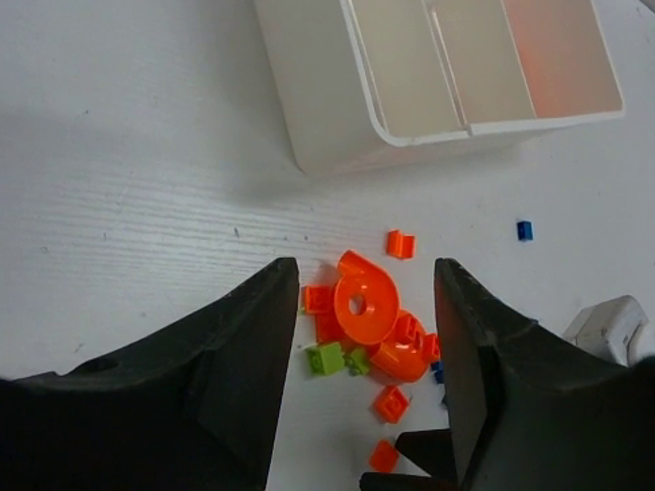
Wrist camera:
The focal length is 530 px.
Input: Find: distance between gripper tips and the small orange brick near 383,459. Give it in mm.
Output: 211 millimeters
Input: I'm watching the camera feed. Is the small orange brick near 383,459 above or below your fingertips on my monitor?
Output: below
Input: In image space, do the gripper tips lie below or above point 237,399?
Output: above
